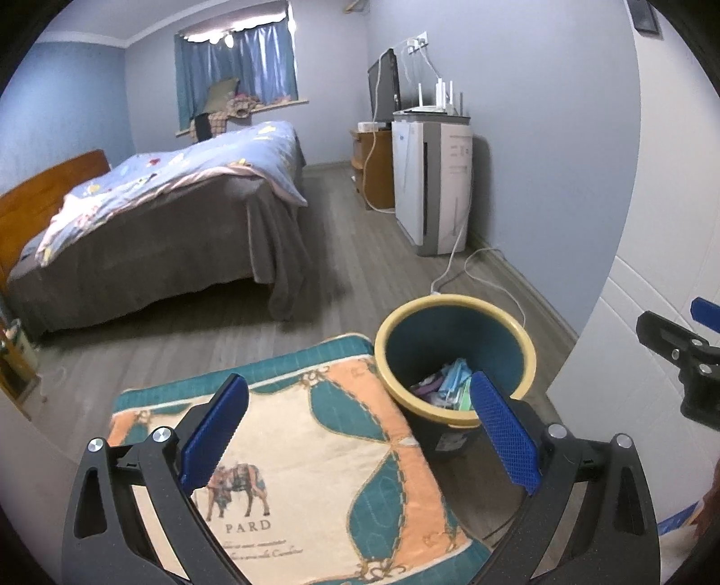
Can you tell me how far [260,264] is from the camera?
760mm

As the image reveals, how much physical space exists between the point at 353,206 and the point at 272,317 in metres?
1.085

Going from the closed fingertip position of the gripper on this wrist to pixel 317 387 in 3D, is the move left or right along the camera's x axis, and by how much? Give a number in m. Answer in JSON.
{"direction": "left", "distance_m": 0.063}

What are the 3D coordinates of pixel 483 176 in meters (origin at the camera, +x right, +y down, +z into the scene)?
(0.484, -0.477, 0.947)

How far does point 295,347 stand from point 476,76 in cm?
118.2

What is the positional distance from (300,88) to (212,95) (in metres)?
1.251

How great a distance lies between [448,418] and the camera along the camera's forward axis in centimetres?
30.1

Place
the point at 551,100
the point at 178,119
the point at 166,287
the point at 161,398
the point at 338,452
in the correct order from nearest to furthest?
the point at 338,452 → the point at 161,398 → the point at 551,100 → the point at 166,287 → the point at 178,119

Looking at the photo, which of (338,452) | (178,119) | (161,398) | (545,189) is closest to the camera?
(338,452)

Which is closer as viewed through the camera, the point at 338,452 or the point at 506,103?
the point at 338,452

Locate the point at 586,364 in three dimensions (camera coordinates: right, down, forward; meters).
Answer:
(0.455, 0.136, 0.411)

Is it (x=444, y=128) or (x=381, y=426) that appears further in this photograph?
(x=444, y=128)

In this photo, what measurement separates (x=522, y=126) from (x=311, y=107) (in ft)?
8.586

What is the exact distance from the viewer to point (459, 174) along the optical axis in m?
0.941

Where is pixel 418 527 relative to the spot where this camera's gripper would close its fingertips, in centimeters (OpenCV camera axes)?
(6.1, 21.0, 8.3)

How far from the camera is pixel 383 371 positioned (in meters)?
0.368

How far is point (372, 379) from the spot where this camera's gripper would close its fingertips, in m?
0.273

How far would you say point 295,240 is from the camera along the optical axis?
897 millimetres

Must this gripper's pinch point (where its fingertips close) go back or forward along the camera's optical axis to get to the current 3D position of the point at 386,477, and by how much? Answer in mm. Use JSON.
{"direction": "forward", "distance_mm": 138}

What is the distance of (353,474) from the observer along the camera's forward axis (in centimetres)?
27.7

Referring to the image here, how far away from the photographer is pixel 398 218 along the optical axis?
4.369 ft

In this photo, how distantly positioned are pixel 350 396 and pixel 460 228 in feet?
3.042

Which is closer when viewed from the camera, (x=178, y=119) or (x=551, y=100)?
(x=551, y=100)

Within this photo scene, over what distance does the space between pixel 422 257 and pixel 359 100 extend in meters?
2.447

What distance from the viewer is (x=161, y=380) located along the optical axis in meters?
0.668

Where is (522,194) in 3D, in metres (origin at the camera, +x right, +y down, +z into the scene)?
(0.526, -0.334, 0.748)

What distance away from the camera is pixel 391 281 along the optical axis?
39.17 inches
